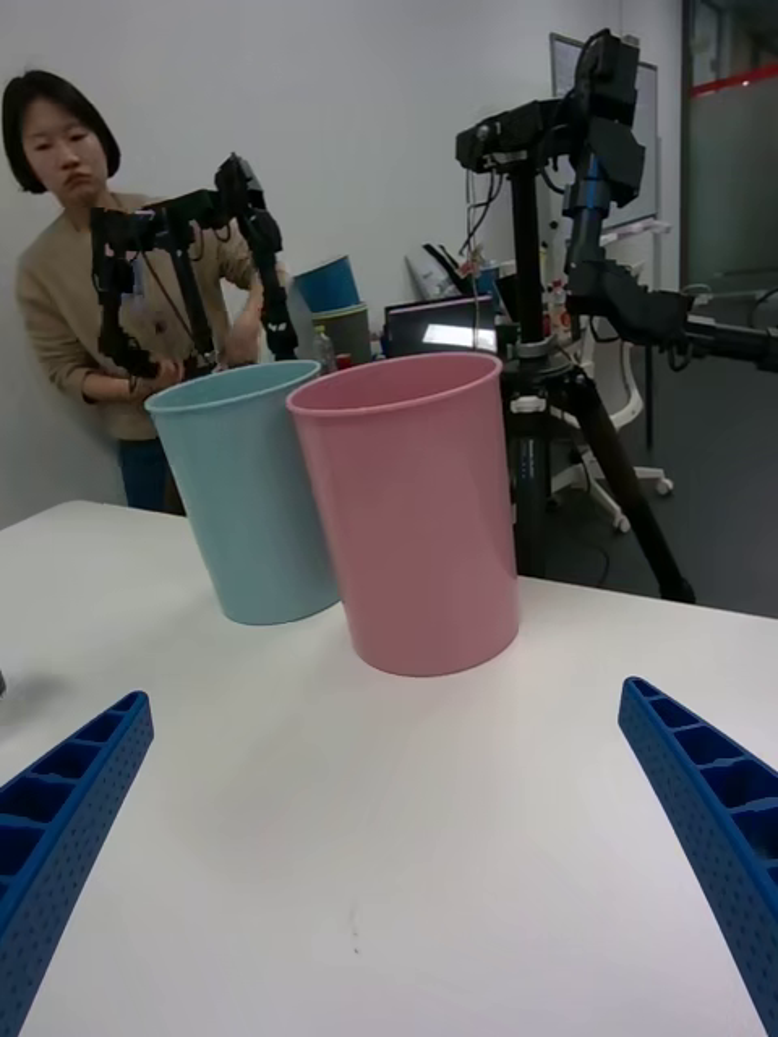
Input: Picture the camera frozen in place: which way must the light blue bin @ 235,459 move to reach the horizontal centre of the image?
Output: Right.
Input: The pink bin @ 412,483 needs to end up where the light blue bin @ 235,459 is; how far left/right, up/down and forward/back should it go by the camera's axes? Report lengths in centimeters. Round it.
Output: Left: 14 cm; up: 3 cm; forward: 11 cm.
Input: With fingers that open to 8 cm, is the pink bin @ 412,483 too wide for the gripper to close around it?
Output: Yep.
